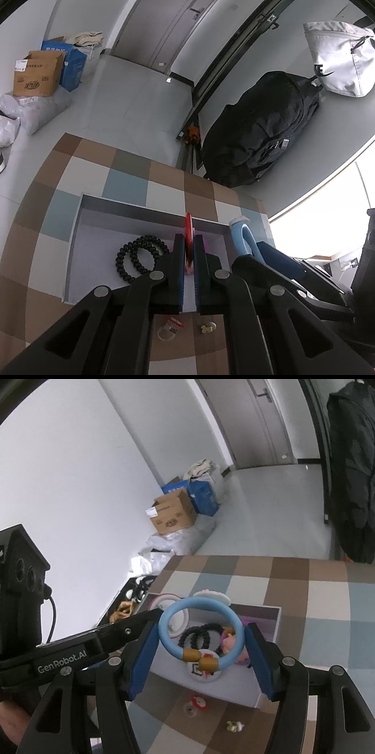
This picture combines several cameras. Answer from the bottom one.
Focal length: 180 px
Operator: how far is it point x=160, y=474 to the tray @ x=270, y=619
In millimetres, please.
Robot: 1433 mm.
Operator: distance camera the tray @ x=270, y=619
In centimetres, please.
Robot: 16.7 cm.
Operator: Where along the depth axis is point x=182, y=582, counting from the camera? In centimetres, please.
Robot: 33.4 cm.
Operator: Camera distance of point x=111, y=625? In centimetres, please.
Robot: 11.4 cm.
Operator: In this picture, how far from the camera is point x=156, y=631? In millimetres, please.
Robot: 111 mm.
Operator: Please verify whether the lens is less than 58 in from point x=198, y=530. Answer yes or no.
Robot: Yes.
